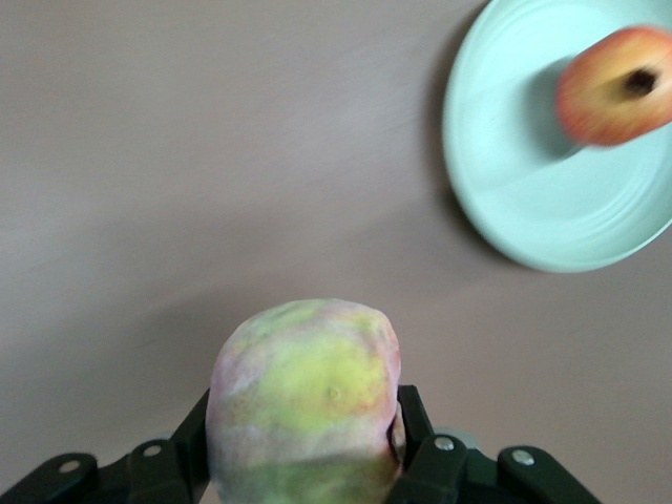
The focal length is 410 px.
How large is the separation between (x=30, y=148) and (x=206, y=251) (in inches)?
5.10

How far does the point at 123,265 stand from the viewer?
28.7 cm

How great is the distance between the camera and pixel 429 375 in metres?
0.343

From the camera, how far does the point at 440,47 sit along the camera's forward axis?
0.298 meters

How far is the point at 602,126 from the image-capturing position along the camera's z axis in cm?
28.0

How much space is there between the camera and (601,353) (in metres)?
0.368

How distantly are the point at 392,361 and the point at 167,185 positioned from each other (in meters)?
0.225

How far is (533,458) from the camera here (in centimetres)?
10.1

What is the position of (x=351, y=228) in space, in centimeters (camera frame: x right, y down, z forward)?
(1.0, -1.9, 31.1)

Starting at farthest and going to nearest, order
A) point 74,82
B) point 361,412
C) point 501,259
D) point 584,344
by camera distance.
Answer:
1. point 584,344
2. point 501,259
3. point 74,82
4. point 361,412

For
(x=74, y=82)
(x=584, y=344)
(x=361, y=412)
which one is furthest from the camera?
(x=584, y=344)

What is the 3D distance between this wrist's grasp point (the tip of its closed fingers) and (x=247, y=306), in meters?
0.156

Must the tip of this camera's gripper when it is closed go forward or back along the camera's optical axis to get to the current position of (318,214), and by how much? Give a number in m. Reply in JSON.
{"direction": "forward", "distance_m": 0.141}

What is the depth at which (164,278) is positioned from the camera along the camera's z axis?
293mm

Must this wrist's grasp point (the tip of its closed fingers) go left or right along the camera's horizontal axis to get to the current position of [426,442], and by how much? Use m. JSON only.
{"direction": "right", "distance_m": 0.035}

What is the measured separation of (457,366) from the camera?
1.134 ft

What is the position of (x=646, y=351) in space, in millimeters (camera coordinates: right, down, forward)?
(287, 91, 375)

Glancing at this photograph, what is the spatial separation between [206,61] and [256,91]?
3.8 cm

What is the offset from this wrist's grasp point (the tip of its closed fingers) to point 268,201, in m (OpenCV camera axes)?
(-0.041, -0.098, 0.133)

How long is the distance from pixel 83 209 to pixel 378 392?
0.258 m

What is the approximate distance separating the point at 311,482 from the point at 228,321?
0.721ft

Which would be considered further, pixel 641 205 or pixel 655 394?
pixel 655 394

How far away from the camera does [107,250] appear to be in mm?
284

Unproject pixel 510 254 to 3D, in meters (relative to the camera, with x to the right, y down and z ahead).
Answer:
(0.135, 0.001, 0.317)

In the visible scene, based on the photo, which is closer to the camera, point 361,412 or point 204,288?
point 361,412

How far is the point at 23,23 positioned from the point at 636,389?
0.566 meters

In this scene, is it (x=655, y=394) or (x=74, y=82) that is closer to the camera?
(x=74, y=82)
